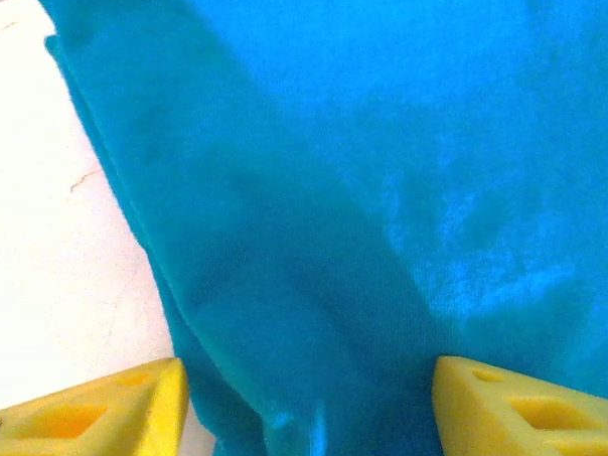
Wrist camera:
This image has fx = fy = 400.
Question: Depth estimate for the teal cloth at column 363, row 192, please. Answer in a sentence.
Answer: The depth of the teal cloth at column 363, row 192 is 9.0 cm.

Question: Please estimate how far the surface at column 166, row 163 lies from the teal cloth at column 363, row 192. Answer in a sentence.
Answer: Measured in 3D, the distance from the surface at column 166, row 163 to the teal cloth at column 363, row 192 is 4.6 cm.

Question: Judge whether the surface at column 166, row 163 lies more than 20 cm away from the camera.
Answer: No

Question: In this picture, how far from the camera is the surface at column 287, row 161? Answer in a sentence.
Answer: The range from the camera to the surface at column 287, row 161 is 9.3 cm.

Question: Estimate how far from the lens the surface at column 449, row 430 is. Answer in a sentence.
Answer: The surface at column 449, row 430 has a depth from the camera of 8.5 cm.

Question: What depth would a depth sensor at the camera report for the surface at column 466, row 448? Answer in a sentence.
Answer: The surface at column 466, row 448 is at a depth of 7.7 cm.

